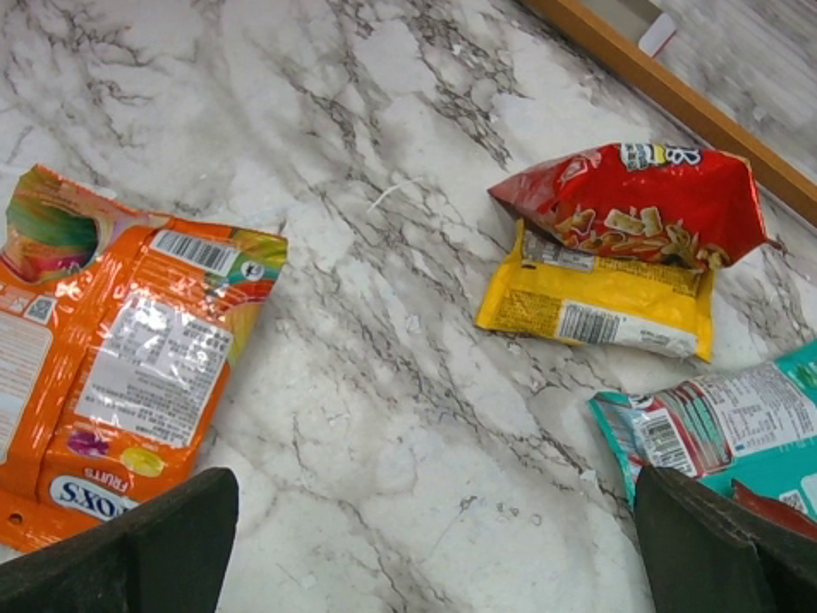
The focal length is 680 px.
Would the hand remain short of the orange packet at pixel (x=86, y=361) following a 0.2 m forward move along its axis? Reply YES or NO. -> NO
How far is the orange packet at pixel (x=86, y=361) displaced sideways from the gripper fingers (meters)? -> My estimate is 0.16 m to the left.
